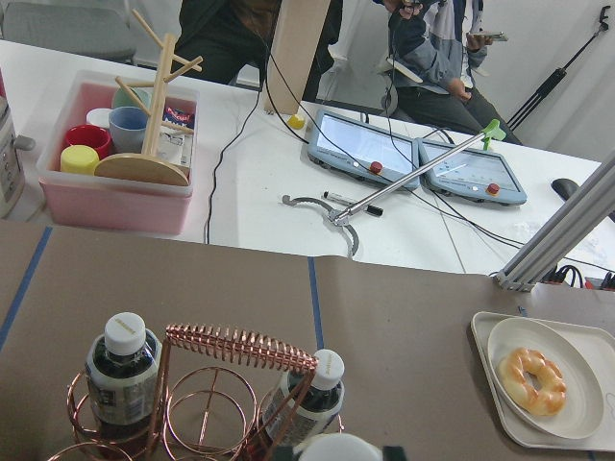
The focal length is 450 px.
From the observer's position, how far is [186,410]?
0.53 metres

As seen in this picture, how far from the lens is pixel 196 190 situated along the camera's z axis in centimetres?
93.7

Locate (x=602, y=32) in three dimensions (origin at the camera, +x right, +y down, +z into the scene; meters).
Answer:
(1.630, -1.112, 2.451)

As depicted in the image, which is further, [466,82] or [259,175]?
[466,82]

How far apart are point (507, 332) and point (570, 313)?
7.59 inches

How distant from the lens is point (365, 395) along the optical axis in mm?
610

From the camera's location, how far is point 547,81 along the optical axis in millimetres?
2711

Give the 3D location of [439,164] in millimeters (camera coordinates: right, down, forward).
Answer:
(361, -188, 1227)

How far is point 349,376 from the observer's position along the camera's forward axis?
2.043ft

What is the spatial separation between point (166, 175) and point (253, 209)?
0.810 feet

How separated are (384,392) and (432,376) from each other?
0.09m

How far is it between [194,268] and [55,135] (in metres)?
0.35

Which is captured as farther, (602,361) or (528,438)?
(602,361)

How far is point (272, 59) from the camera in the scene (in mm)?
1121

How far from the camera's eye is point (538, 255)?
76.4 cm

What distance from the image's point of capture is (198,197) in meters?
0.93

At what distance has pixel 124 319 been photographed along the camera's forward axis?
0.36 metres

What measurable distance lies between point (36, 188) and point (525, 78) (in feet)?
9.08

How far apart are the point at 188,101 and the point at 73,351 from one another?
1.936ft

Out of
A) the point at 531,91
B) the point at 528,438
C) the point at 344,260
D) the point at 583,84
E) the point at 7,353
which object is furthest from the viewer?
the point at 531,91

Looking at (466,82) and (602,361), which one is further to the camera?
(466,82)

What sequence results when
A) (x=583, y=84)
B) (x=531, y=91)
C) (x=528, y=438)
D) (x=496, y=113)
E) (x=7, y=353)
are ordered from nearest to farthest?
(x=7, y=353) < (x=528, y=438) < (x=496, y=113) < (x=583, y=84) < (x=531, y=91)

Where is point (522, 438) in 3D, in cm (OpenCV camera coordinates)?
(30.1, 28.9, 62.6)
